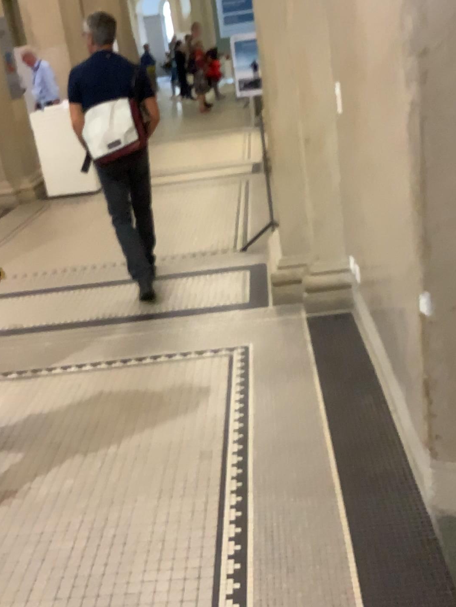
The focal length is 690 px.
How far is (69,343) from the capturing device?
12.8 ft

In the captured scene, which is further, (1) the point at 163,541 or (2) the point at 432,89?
(1) the point at 163,541

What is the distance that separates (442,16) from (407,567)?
4.96 feet

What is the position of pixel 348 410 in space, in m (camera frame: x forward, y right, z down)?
(2.85, 0.50, 0.44)

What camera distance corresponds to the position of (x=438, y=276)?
1935 mm

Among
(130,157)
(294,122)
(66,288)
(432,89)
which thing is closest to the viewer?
(432,89)

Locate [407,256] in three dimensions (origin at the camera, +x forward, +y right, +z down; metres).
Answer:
(2.06, 0.54, -0.14)

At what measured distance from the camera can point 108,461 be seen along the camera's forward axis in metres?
2.74

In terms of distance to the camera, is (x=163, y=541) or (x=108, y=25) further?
(x=108, y=25)

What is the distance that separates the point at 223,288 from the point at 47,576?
247 centimetres

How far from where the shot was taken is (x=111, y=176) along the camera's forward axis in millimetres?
4315

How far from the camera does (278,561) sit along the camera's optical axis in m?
2.12

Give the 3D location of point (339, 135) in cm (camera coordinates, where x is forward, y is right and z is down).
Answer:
(352, 58, -87)

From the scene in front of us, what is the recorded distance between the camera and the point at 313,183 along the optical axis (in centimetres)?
379

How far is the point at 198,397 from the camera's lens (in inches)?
123

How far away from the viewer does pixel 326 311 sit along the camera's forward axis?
3.87m

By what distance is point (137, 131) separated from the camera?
429 cm

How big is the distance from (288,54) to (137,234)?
1569mm

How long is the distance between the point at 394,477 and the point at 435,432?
1.17 feet

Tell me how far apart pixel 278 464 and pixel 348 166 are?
59.0 inches

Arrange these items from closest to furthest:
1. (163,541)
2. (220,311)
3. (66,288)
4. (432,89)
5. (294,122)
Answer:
(432,89) < (163,541) < (294,122) < (220,311) < (66,288)

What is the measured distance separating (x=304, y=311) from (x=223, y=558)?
6.39 ft

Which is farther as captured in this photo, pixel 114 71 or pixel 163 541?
pixel 114 71
